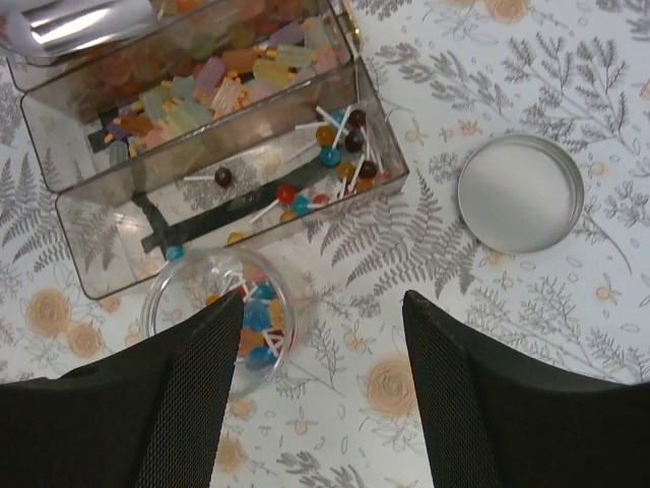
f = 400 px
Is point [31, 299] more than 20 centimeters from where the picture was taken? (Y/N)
Y.
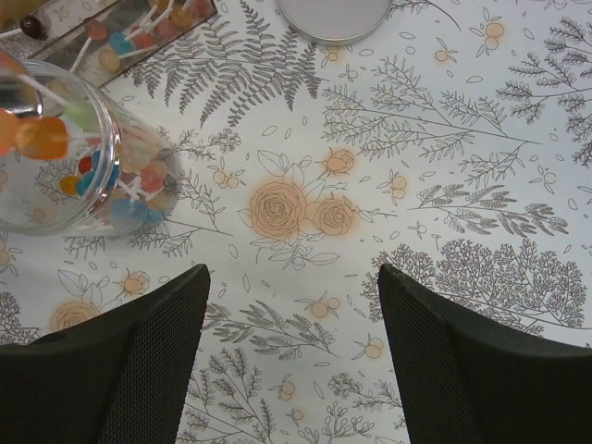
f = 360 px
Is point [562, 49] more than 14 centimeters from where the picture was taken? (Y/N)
Y.
